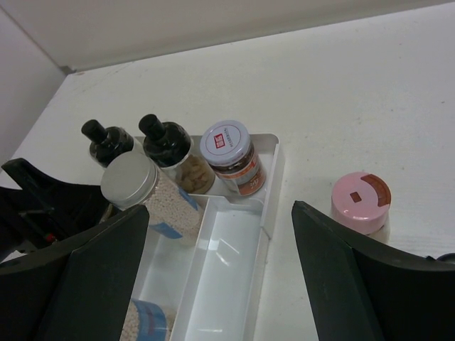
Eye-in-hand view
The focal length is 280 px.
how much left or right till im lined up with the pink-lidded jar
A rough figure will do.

right by 116mm

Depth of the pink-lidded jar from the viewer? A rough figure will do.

roughly 231mm

